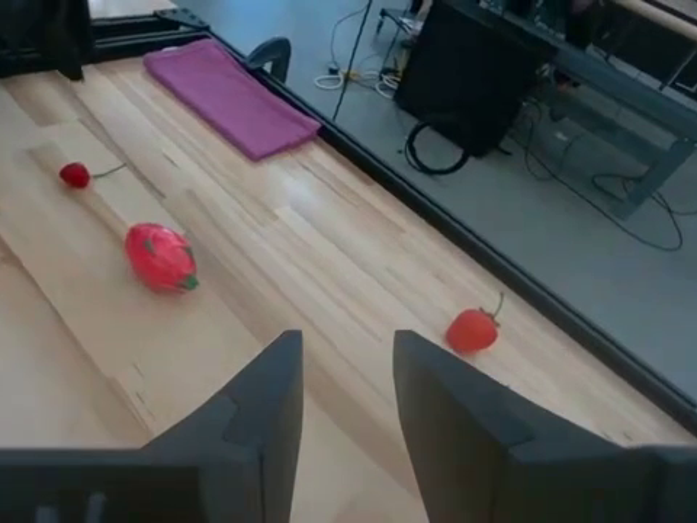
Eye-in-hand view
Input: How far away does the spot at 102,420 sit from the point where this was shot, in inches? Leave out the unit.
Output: 12.0
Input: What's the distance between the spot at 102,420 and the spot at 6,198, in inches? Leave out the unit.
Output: 9.3
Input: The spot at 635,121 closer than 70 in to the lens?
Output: no
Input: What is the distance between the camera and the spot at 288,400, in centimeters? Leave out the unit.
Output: 7.2
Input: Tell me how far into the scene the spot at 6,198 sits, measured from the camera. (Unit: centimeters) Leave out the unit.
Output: 39.8
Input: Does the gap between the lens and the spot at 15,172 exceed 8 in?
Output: yes
